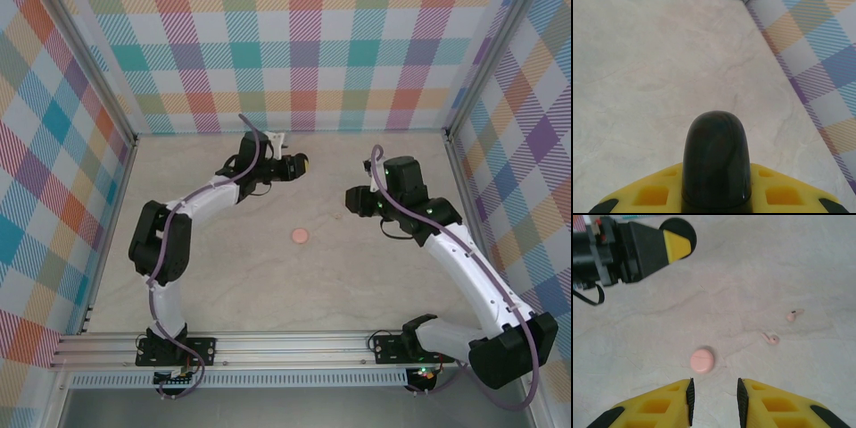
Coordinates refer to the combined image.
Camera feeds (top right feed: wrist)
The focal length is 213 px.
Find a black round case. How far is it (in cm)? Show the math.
Position in the image: (716, 162)
Endpoints: (683, 167), (749, 167)
Size in the image = 749 - 683 = 66 px
Actual size: about 2.1 cm
Distance = focal length * actual size / size in the image = 213 * 2.1 / 66 = 6.8 cm
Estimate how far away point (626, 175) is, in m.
0.235
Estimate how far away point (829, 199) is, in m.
0.062
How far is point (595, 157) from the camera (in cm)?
22.3
